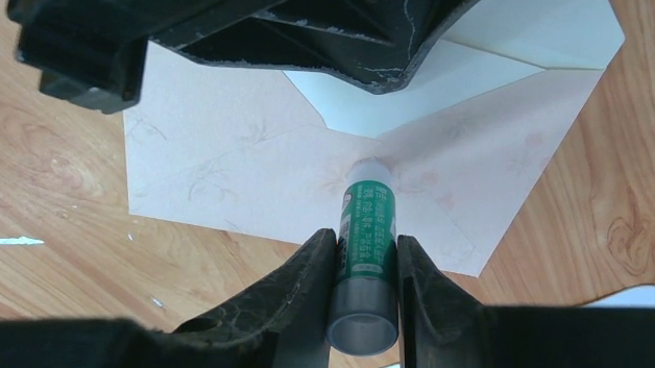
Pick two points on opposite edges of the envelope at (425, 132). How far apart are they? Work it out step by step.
Actual size ≈ 18.9 cm
Edges: (129, 204), (590, 93)
Size in pixels = sqrt((590 - 129)^2 + (204 - 93)^2) = 474 px
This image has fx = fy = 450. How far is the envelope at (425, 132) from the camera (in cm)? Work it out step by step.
Distance = focal length * actual size / size in pixels = 450 * 18.9 / 474 = 17.9 cm
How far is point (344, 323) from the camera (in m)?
0.118
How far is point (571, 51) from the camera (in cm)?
15.3
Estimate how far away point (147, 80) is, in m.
0.155
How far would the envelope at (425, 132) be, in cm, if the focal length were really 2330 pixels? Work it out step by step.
Distance = focal length * actual size / size in pixels = 2330 * 18.9 / 474 = 92.9 cm
